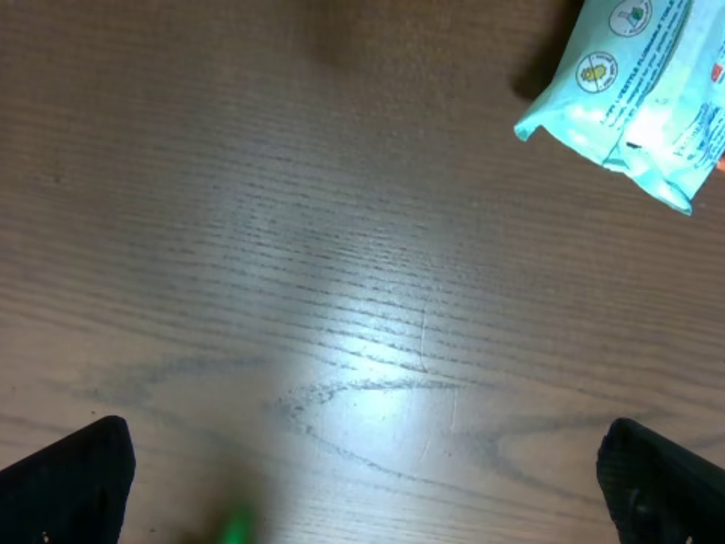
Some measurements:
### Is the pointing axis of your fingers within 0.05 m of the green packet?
nope

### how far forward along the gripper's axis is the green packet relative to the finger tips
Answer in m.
roughly 0.106 m

